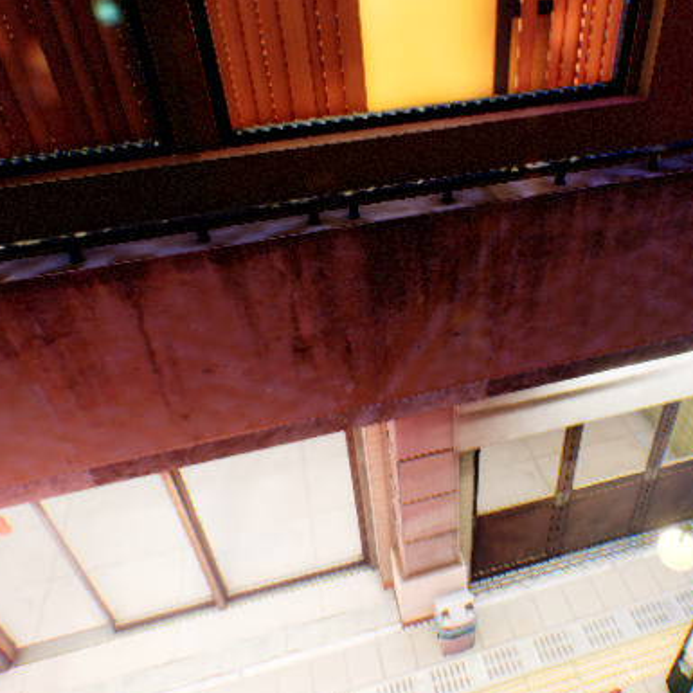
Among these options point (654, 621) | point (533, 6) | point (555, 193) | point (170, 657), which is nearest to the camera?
point (555, 193)

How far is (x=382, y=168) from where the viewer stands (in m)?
3.58

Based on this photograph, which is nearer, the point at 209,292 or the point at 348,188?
the point at 209,292

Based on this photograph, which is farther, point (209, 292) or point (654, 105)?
point (654, 105)

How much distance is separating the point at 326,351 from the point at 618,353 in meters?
1.67

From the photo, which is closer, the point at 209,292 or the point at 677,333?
the point at 209,292

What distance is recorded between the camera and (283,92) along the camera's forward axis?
3518 millimetres

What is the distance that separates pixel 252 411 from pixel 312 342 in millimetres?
480

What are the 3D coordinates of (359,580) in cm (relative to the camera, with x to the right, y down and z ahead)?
(19, 257, 701)

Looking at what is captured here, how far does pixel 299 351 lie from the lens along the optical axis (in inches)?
106

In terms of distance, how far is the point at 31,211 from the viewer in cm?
343

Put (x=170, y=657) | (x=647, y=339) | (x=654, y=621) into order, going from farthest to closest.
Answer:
(x=170, y=657), (x=654, y=621), (x=647, y=339)

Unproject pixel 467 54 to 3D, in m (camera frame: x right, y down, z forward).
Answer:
(0.86, -2.08, 3.78)

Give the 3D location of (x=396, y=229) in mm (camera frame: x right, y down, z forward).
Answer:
(218, -500, 2359)

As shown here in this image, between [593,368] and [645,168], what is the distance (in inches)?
46.8

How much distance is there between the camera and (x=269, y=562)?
7.32m

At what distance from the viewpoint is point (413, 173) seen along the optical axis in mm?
3636

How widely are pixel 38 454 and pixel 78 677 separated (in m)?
4.95

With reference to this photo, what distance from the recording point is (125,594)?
728cm

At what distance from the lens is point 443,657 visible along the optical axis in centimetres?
630

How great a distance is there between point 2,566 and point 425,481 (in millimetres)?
5570

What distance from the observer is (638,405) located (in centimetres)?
495

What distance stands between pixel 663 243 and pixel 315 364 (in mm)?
1793
